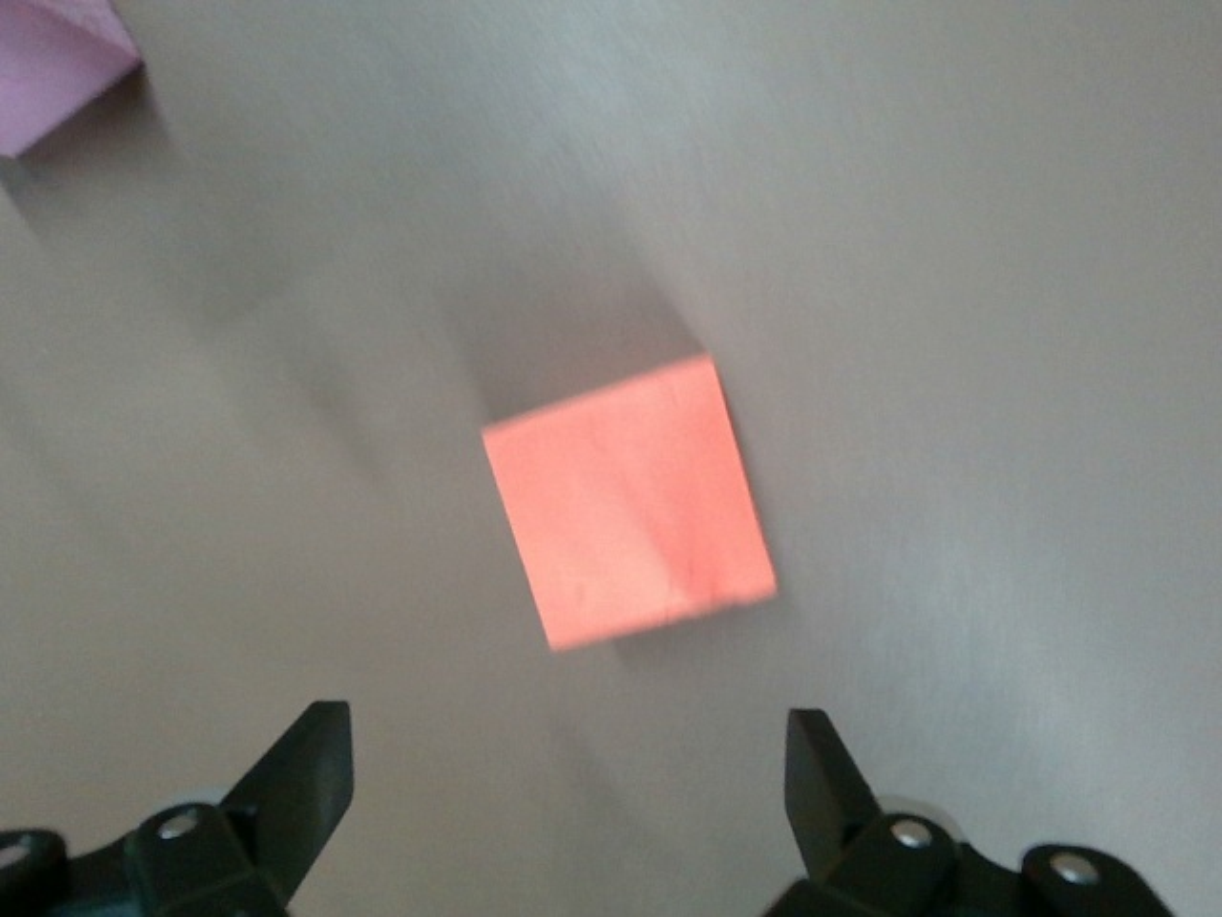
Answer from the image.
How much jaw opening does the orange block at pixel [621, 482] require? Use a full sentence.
The orange block at pixel [621, 482] is approximately 6.0 cm in width.

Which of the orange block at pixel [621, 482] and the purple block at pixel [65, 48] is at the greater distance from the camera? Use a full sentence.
Comparing the orange block at pixel [621, 482] with the purple block at pixel [65, 48], the object at greater depth is the purple block.

